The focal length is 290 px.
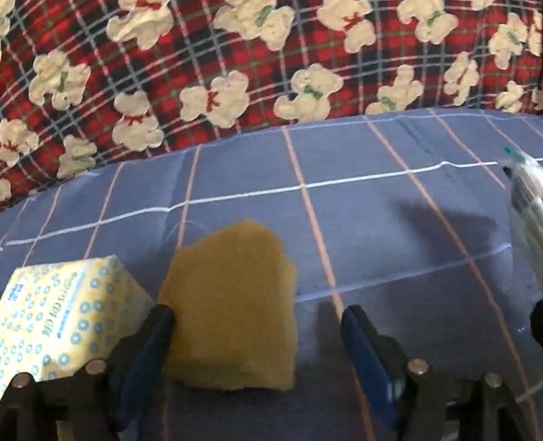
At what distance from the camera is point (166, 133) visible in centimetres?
28.2

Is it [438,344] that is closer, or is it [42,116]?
[438,344]

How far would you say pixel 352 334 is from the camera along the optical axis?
0.10 m

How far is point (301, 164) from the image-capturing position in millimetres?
234

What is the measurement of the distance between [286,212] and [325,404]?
127mm

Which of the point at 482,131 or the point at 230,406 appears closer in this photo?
the point at 230,406

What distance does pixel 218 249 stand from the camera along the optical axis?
12.5cm

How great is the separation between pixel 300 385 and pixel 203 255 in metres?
0.07

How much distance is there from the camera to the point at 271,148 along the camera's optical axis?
25.9 cm

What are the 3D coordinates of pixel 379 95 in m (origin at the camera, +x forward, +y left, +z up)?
(0.281, -0.122, 0.141)

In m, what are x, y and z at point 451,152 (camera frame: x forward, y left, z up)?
(0.223, -0.170, 0.066)

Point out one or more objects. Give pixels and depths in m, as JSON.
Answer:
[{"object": "yellow sponge", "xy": [233, 304], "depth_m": 0.103}, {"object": "red plaid bear blanket", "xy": [219, 35], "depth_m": 0.217}, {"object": "blue checked cloth", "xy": [405, 179], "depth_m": 0.204}, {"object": "yellow-white tissue pack", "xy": [53, 327], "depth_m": 0.082}]

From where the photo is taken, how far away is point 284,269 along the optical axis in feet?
0.41

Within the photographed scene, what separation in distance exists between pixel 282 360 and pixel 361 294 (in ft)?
0.21

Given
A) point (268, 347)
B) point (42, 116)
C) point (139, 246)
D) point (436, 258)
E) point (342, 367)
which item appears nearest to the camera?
point (268, 347)

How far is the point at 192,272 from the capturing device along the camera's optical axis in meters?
0.12

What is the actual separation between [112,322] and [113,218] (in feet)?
0.48

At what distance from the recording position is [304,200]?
20.2cm
